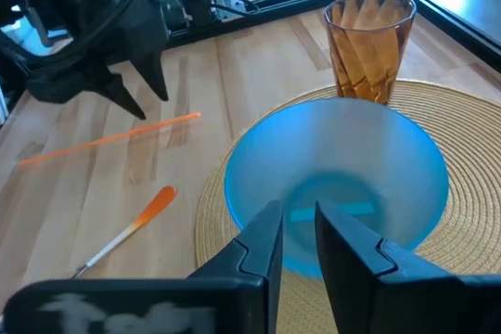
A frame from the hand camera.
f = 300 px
If a hook dragged the light blue bowl at (338, 151) horizontally until it reached the nearer side edge of the picture, would it move left or right?
Answer: Right
Turning the photo upside down by spinning it 180 degrees, on which side would the light blue bowl at (338, 151) appear, right or left?
Answer: Left
